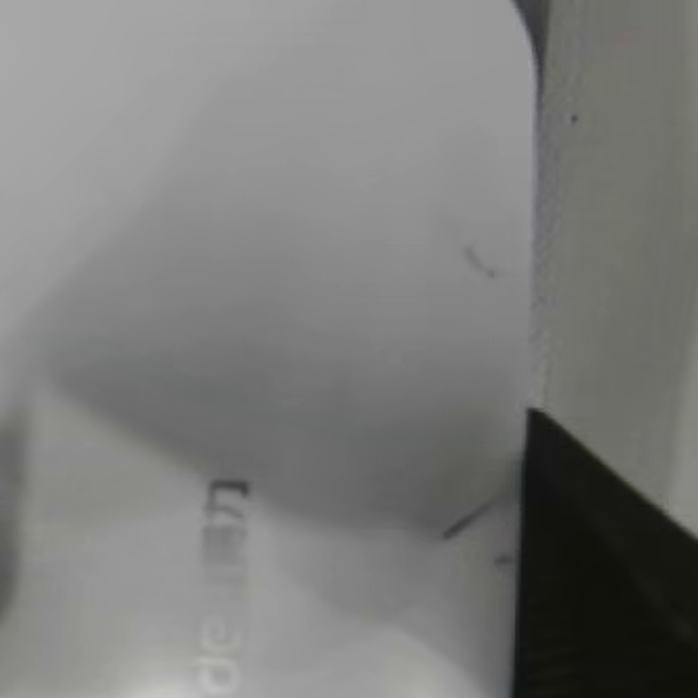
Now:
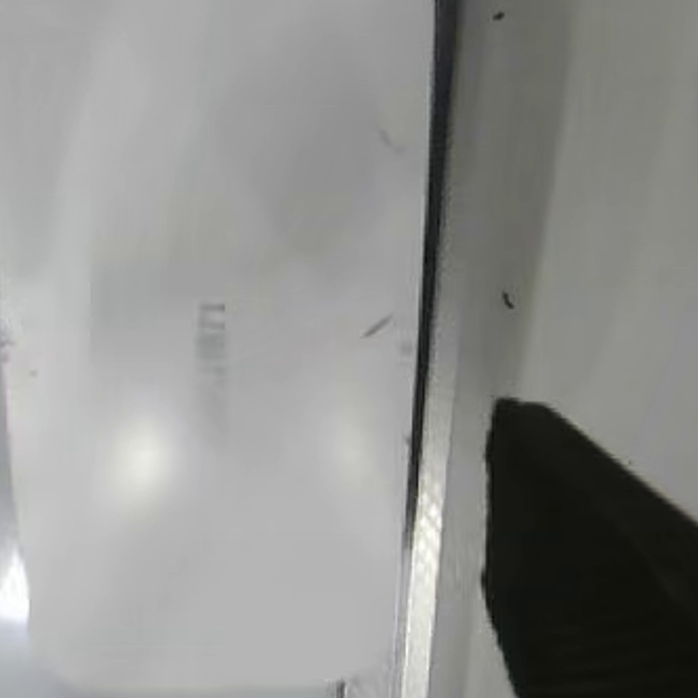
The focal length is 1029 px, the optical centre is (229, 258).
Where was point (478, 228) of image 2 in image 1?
[571, 383]
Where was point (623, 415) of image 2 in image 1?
out of view
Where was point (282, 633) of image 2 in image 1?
out of view
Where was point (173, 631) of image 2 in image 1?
out of view
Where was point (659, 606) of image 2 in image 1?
on the gripper
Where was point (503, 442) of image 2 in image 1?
on the gripper
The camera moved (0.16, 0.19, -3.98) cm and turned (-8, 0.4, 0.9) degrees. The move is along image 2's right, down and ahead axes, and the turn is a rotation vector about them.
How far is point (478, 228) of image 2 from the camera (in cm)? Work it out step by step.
In image 1: (571, 383)
Lens distortion: small
With the camera's turn undone = (571, 383) rotated by (8, -0.4, -0.9) degrees = (562, 233)
Parallax in x = 562 - 478 = 84 px
Pixels from centre = 562 - 229 = 333 px
Depth = (focal length * move right - pixels from centre * move ahead) / parallax = (1029 * 0.16 - 333 * (-3.98)) / 84 = (164.64 - (-1325.34)) / 84 = 1489.98 / 84 = 17.7 cm
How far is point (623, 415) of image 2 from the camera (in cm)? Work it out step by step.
In image 1: out of view, so can't triangulate
Estimated depth ~ 19.5 cm
